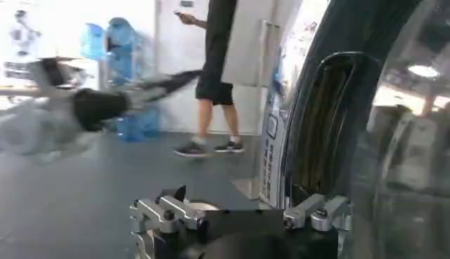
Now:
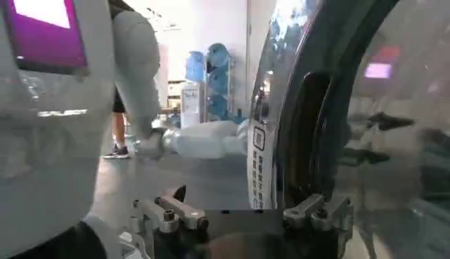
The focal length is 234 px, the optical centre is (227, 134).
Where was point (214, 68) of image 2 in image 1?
[116, 47]
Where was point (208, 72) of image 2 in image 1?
[108, 50]
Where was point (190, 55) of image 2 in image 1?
[86, 28]
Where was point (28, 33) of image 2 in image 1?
out of view
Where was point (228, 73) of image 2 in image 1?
[132, 54]
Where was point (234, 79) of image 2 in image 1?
[141, 62]
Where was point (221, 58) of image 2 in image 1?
[124, 36]
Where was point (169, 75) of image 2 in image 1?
[59, 50]
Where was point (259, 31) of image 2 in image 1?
[170, 11]
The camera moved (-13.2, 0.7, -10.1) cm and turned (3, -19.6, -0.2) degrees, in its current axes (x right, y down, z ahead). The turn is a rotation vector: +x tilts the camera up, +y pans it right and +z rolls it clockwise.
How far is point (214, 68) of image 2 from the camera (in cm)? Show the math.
Same point in image 1: (116, 47)
Lens distortion: small
With the camera's turn undone = (116, 47) rotated by (-3, 19.6, 0.2) degrees = (205, 68)
Shift in x = 205 - 214 = -9 px, too small to triangulate
Estimated depth ≈ 315.8 cm
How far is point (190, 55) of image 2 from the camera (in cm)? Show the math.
Same point in image 1: (86, 28)
Lens distortion: small
With the camera's turn undone = (86, 28) rotated by (-3, 19.6, 0.2) degrees = (181, 54)
Shift in x = 181 - 190 = -9 px, too small to triangulate
Estimated depth ≈ 352.5 cm
